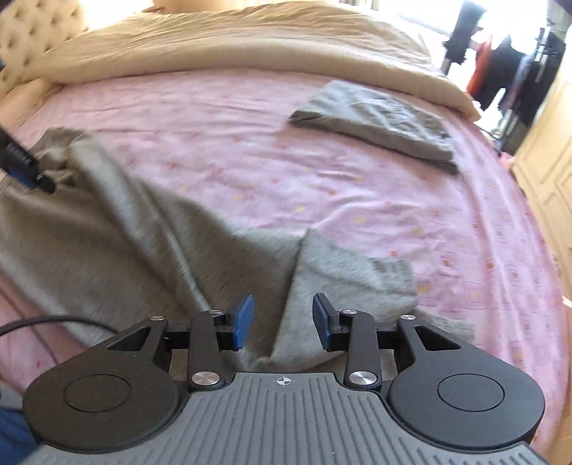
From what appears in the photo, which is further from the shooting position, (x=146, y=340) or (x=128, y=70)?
(x=128, y=70)

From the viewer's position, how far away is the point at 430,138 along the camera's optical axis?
1.395 ft

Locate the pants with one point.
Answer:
(125, 229)

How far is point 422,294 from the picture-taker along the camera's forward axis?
0.913 ft

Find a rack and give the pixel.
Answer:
[508, 72]

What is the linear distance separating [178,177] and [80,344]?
266mm

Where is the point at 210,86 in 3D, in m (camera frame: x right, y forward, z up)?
(-0.182, 0.566, 0.381)

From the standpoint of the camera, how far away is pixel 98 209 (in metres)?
0.286

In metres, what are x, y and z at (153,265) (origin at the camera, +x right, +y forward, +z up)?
(-0.138, 0.258, -0.028)

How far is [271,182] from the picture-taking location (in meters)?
0.366

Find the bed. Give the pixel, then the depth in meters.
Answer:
[357,185], 0.379 meters

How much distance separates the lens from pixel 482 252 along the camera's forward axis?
0.318m

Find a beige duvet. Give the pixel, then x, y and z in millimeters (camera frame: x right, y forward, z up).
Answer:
(232, 47), at (-146, 615, 557)

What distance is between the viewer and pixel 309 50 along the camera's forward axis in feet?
2.005

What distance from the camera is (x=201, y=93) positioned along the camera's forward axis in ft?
1.761

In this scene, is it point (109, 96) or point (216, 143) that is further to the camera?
point (109, 96)

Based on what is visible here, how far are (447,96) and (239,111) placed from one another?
631 mm

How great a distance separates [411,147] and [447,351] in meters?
0.455

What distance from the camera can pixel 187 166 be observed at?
1.248 feet

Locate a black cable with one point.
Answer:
(55, 319)

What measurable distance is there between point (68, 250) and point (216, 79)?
55.0 cm

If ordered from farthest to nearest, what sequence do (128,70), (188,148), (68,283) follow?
(128,70) > (188,148) > (68,283)
